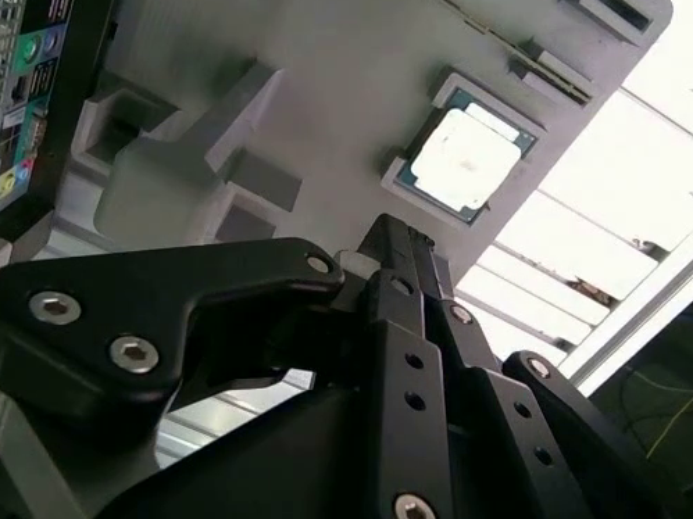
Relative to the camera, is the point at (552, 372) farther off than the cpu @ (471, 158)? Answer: No
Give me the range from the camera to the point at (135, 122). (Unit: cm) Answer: 27.3 cm or so.
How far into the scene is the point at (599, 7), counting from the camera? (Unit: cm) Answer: Looks like 22.1 cm.
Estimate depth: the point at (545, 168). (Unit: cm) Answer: The camera is 28.2 cm from the point at (545, 168).
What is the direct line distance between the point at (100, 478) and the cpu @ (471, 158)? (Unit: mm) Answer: About 231 mm apart.
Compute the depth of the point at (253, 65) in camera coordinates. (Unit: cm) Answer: Close to 26.4 cm.
